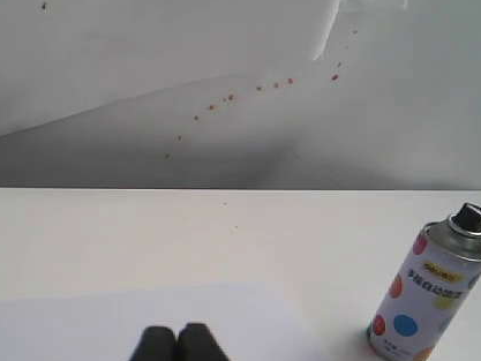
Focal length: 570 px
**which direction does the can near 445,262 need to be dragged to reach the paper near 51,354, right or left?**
left

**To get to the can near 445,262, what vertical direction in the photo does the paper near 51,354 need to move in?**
up

